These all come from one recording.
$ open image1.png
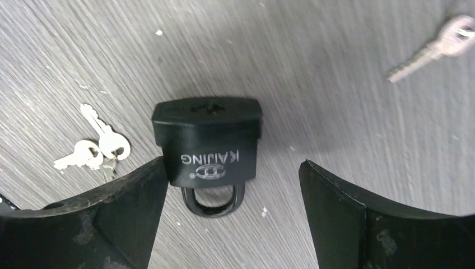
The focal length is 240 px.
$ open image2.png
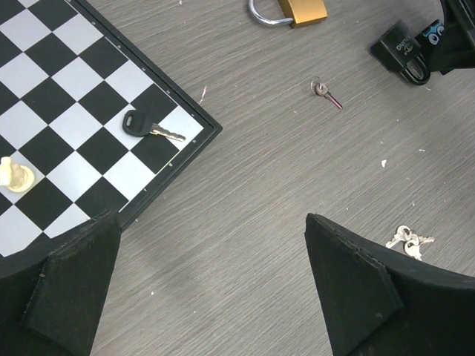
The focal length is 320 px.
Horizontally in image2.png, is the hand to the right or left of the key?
right

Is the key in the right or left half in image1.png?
right

